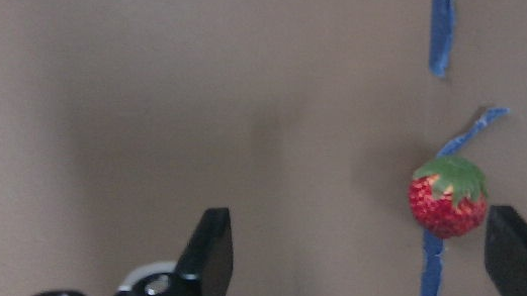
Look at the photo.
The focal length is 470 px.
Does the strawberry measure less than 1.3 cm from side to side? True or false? False.
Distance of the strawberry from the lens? 19.0 cm.
